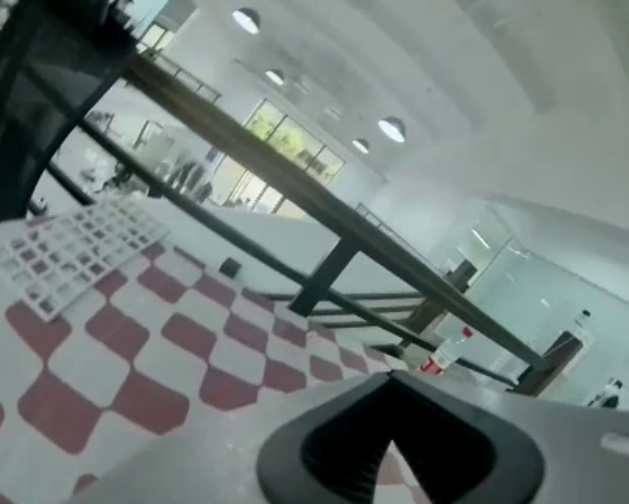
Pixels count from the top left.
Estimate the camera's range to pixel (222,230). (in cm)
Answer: 65.9
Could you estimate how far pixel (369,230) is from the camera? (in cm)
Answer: 64.0
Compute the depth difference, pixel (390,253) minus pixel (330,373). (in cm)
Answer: 17.1
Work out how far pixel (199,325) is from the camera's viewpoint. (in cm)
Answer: 41.7
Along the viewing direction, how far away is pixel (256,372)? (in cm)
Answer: 40.0
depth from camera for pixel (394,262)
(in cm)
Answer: 67.0
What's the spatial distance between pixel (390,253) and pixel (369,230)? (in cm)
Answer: 9.9
